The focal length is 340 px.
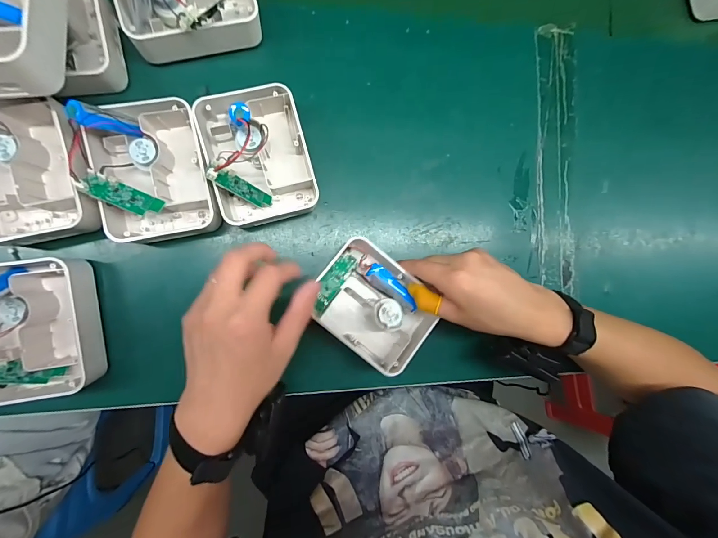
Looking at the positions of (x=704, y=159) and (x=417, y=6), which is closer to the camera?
(x=417, y=6)

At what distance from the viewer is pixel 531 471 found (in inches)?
12.46

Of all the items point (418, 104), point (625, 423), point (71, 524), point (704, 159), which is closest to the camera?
point (625, 423)

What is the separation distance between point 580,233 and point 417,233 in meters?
0.218

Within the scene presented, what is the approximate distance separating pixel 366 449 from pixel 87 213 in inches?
15.82

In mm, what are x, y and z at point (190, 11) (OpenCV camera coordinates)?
(-151, -230, 302)

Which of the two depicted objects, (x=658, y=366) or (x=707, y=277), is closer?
(x=658, y=366)

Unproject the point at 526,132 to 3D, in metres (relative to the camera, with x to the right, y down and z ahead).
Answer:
(0.210, -0.172, 0.424)

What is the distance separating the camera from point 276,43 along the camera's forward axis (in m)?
0.381

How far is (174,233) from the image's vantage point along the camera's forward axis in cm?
34.5

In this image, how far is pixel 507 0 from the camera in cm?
42.9

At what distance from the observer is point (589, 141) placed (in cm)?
43.4

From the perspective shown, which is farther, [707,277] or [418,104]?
[707,277]

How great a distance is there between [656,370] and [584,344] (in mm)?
95

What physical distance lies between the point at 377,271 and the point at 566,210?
0.267 m

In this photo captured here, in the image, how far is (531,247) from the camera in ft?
1.399

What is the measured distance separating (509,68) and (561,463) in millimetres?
443

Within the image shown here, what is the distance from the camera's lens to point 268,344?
25.6 centimetres

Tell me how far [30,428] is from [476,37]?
81.0 cm

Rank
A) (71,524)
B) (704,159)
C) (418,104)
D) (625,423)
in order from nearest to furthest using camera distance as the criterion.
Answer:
(625,423), (418,104), (704,159), (71,524)

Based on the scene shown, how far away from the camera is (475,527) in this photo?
11.22 inches

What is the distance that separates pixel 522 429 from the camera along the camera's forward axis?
356mm

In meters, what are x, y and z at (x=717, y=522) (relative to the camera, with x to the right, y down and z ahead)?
(0.233, 0.165, 0.219)
